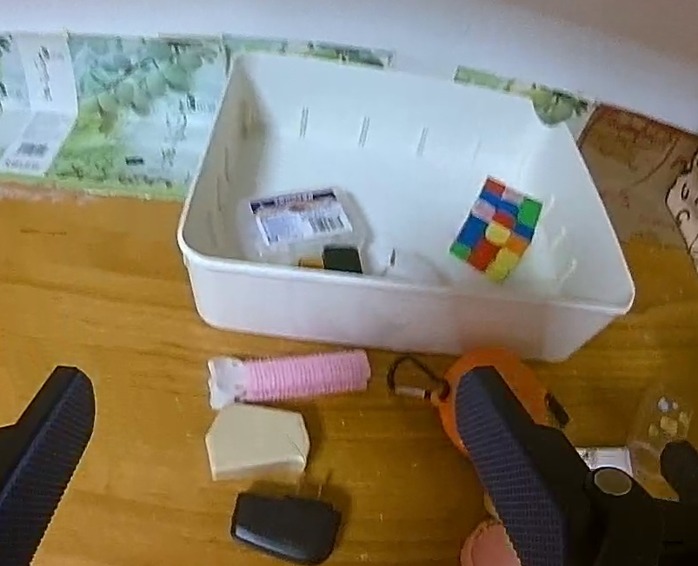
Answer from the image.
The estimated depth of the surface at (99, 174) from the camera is 42.4 cm.
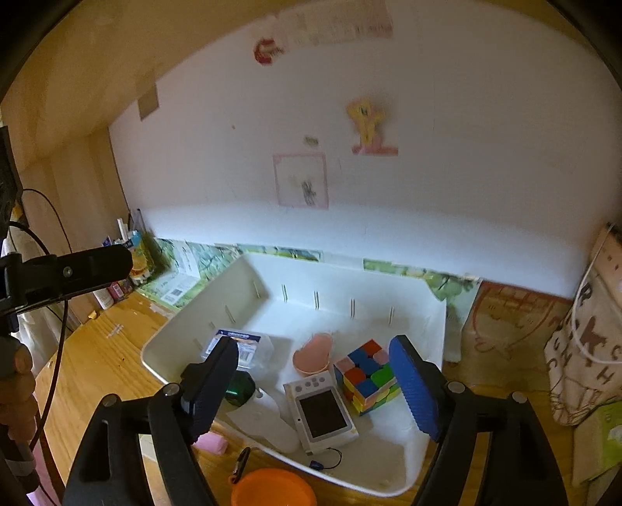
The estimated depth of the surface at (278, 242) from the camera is 34.4 cm.
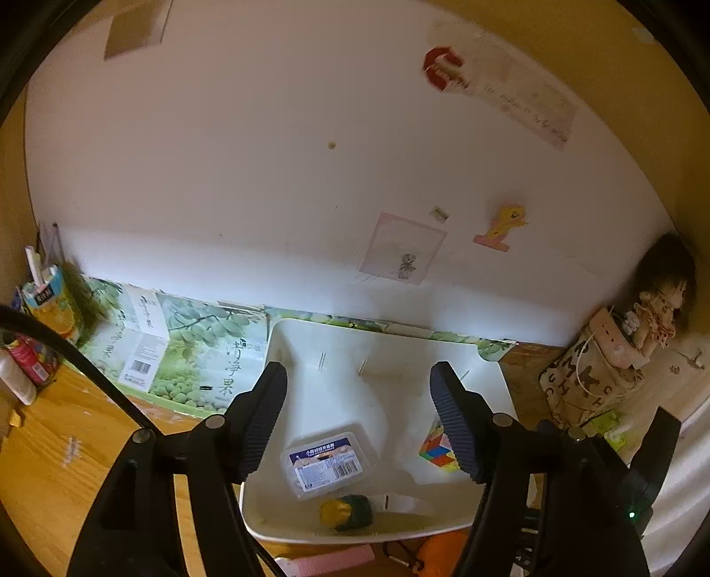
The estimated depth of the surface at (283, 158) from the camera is 19.8 cm.
